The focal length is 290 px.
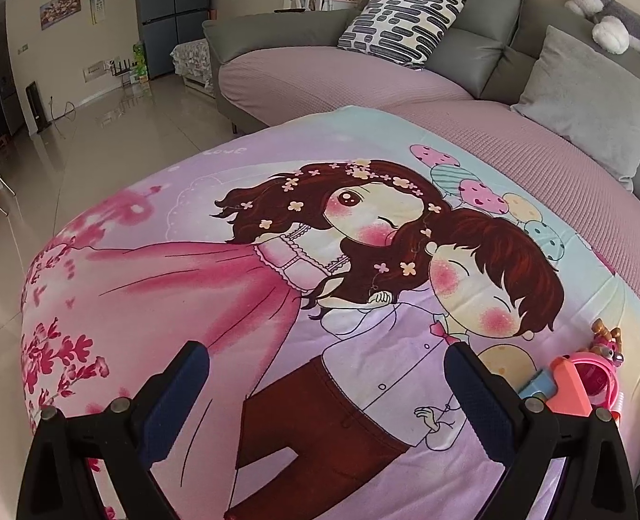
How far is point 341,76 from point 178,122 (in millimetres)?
1491

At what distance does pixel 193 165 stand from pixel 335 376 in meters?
0.269

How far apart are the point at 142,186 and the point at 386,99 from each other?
1.705 ft

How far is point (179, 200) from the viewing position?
253 mm

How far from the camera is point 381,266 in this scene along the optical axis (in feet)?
0.707

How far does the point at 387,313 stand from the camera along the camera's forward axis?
0.193 meters

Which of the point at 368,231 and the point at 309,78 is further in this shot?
the point at 309,78

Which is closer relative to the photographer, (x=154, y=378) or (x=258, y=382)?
(x=154, y=378)

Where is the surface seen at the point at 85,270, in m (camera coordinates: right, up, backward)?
(-0.206, -0.009, -0.192)

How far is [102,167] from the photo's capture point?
1.312 m

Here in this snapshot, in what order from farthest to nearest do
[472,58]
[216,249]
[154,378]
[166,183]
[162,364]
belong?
1. [472,58]
2. [166,183]
3. [216,249]
4. [162,364]
5. [154,378]

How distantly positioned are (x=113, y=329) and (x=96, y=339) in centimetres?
1.7

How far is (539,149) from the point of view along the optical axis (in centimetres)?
40.9

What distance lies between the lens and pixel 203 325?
17.6 centimetres

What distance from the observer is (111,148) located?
4.821 feet

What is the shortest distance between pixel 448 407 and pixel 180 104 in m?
2.518

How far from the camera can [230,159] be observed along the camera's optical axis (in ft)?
0.984

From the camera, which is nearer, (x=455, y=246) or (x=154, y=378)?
(x=154, y=378)

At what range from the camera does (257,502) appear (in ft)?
0.365

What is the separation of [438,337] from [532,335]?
84 millimetres

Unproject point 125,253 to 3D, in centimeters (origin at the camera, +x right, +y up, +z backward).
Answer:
(-16.5, 0.6, -20.6)

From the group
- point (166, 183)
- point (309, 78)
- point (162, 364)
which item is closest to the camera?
point (162, 364)

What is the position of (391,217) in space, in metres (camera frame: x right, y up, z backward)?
(0.062, 0.037, -0.243)
